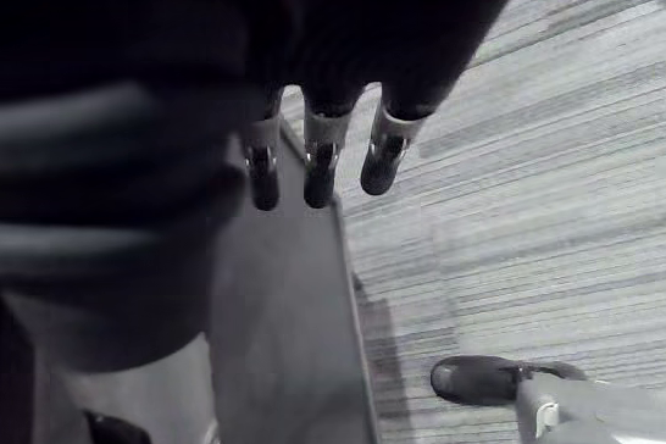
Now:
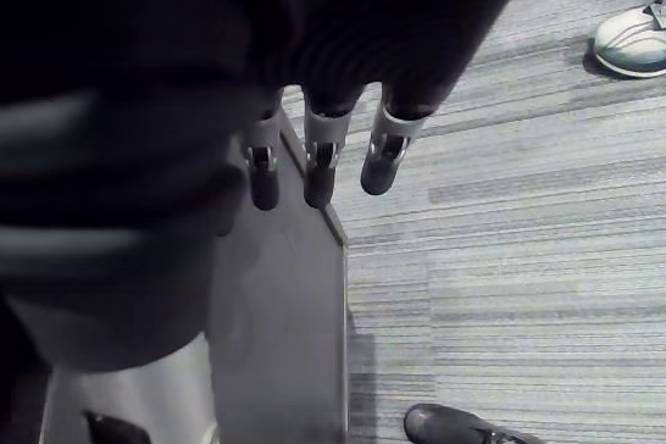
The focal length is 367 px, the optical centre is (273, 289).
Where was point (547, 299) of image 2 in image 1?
[556, 230]
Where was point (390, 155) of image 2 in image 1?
on the gripper
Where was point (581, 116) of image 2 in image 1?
[561, 40]
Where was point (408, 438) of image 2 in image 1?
[437, 394]
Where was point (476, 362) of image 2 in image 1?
[494, 307]
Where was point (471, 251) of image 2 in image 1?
[471, 198]
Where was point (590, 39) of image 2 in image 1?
out of view
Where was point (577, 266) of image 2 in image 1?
[582, 191]
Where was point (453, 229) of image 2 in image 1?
[449, 179]
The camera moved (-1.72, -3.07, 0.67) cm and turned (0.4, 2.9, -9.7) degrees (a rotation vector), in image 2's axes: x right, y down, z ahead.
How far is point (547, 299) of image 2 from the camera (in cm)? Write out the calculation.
Same point in image 1: (556, 230)
Lens distortion: small
With the camera's turn undone = (556, 230) rotated by (-0.4, -2.9, 9.7) degrees = (533, 280)
Parallax in y = 280 - 299 = -19 px
Pixels from centre = 280 - 289 = -9 px
Depth = (focal length * move down - pixels from centre * move ahead) / parallax = (367 * (-3.07) - (-9) * 0.67) / (-19) = (-1126.69 - (-6.03)) / (-19) = -1120.66 / (-19) = 59.0 cm
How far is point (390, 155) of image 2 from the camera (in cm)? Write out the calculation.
Same point in image 1: it moves with the camera, so can't triangulate
Depth by eye ~ 15.8 cm
